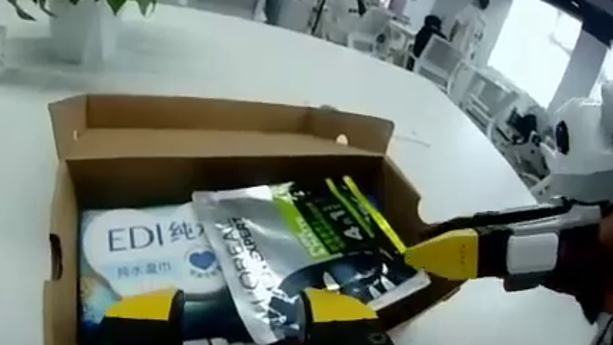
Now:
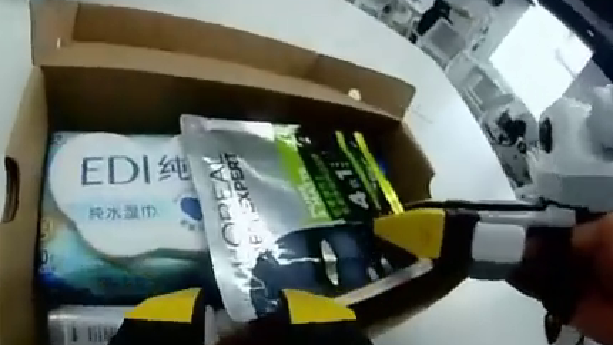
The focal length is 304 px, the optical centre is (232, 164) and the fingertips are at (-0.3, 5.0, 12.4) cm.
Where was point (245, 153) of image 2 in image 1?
[250, 215]
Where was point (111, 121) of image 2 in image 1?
[128, 198]
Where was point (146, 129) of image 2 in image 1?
[157, 201]
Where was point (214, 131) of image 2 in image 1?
[222, 201]
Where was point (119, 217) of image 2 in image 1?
[141, 273]
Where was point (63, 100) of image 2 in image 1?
[87, 185]
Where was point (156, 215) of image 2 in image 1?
[170, 269]
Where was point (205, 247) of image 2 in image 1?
[223, 291]
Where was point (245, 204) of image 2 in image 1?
[255, 255]
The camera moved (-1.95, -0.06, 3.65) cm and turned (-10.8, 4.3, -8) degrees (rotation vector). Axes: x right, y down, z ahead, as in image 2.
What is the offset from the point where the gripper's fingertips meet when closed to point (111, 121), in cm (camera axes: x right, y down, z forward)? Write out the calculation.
In image 1: (128, 198)
Lens distortion: small
Corrected for the turn = (128, 198) rotated by (10.8, -4.3, 8) degrees = (102, 124)
Disparity in x = 102 − 111 = -9 px, too small to triangulate
Depth by eye ≈ 17.2 cm
Right of the camera ≈ -7.3 cm
Down from the camera ≈ -2.6 cm
From the fingertips = (right, down, depth) − fingertips = (-7.3, -2.6, 17.2) − (-0.3, 5.0, 12.4) = (-7.0, -7.6, 4.8) cm
Between the fingers? no
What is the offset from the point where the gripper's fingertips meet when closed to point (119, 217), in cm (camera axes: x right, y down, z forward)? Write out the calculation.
In image 1: (141, 273)
Lens distortion: too large to triangulate
Depth by eye ≈ 13.5 cm
Right of the camera ≈ -5.4 cm
Down from the camera ≈ 2.5 cm
From the fingertips = (right, down, depth) − fingertips = (-5.4, 2.5, 13.5) − (-0.3, 5.0, 12.4) = (-5.1, -2.5, 1.1) cm
Between the fingers? no
